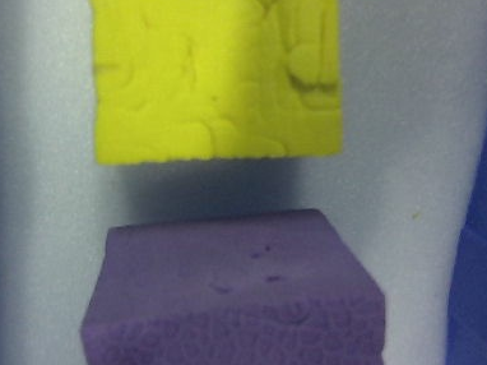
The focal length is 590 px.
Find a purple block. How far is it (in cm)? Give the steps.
Pixel: (232, 333)
Endpoints: (82, 334), (383, 334)
Span in pixels = 383 - 82 = 301 px
Actual span ≈ 5.7 cm
Depth = focal length · actual span / span in pixels = 590 · 5.7 / 301 = 11.2 cm
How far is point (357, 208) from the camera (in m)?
0.202
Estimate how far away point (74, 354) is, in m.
0.209
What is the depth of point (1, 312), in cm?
20.5
